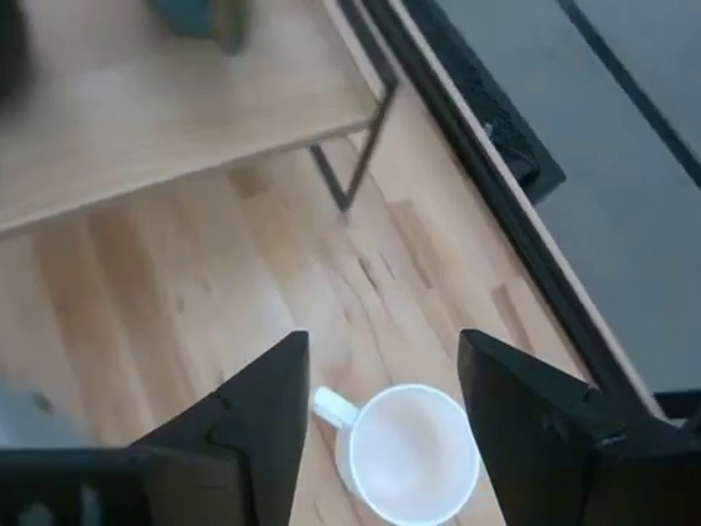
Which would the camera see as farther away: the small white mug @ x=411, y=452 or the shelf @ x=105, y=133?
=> small white mug
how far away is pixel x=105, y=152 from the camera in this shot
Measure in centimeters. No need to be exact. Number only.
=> 27
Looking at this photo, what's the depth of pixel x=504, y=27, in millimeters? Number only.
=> 1849
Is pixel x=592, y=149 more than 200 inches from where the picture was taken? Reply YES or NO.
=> NO
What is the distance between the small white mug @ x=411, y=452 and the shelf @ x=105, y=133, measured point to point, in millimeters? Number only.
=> 294
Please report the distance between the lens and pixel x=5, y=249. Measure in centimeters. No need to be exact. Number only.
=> 39
